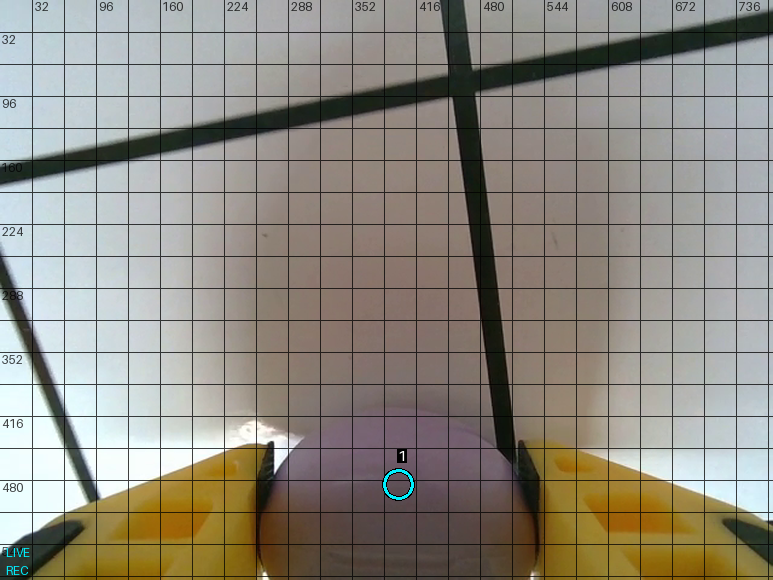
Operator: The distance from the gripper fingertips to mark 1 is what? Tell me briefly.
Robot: From the end effector fingertips to mark 1 it is 1.6 centimeters.
